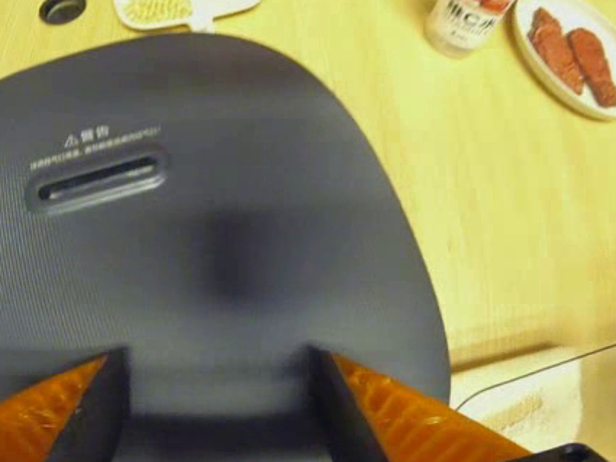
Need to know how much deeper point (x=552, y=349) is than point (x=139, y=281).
~7.9 inches
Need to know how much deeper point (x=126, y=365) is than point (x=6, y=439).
~2.4 inches
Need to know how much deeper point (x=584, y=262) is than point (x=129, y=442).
~10.3 inches
